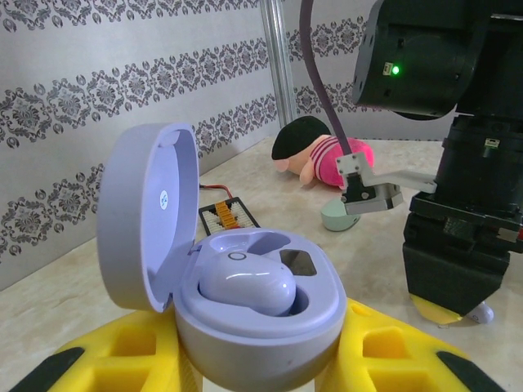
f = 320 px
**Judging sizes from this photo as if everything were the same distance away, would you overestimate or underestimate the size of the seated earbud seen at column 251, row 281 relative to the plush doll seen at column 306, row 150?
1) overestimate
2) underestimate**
1

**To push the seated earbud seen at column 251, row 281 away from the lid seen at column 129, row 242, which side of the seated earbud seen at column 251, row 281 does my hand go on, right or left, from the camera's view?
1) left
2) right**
1

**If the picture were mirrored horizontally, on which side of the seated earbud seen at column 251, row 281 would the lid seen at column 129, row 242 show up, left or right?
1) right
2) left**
1

